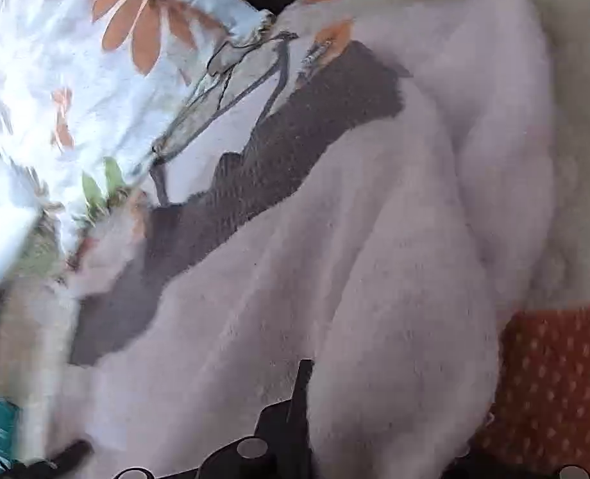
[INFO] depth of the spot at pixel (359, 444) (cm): 7.7
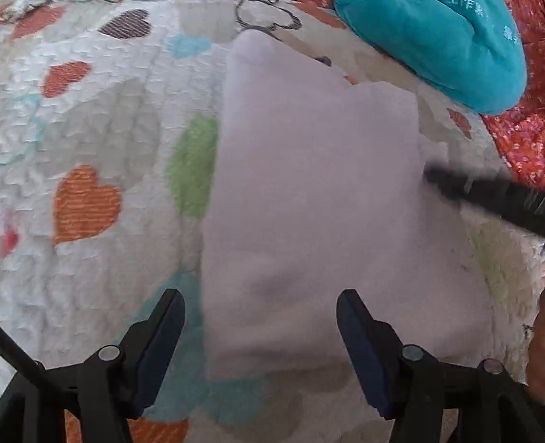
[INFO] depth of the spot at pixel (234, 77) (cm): 21.6
